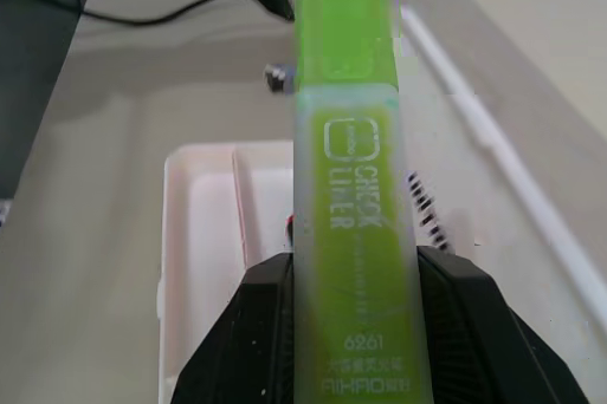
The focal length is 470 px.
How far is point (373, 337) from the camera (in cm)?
8.1
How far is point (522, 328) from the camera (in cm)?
6.7
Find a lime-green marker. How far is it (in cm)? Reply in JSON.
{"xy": [363, 386], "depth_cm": 7.9}
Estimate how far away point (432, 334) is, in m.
0.081
